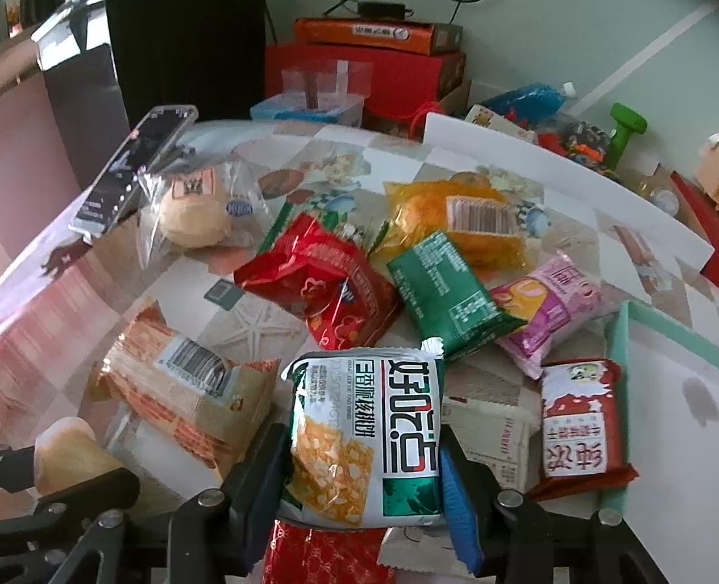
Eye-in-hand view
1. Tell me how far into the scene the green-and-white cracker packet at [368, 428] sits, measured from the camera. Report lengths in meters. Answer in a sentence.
The green-and-white cracker packet at [368, 428] lies at roughly 0.101 m from the camera.
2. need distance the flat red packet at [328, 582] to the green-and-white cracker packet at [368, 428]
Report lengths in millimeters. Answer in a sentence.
The real-world distance between the flat red packet at [328, 582] and the green-and-white cracker packet at [368, 428] is approximately 71 mm.
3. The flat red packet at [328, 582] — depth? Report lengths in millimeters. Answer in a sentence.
The distance between the lens and the flat red packet at [328, 582] is 101 mm.
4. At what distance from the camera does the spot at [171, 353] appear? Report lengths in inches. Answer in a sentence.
The z-distance from the camera to the spot at [171, 353] is 5.4 in.
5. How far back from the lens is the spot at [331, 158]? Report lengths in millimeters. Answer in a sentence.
The camera is separated from the spot at [331, 158] by 326 mm.
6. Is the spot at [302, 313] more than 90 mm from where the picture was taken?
Yes
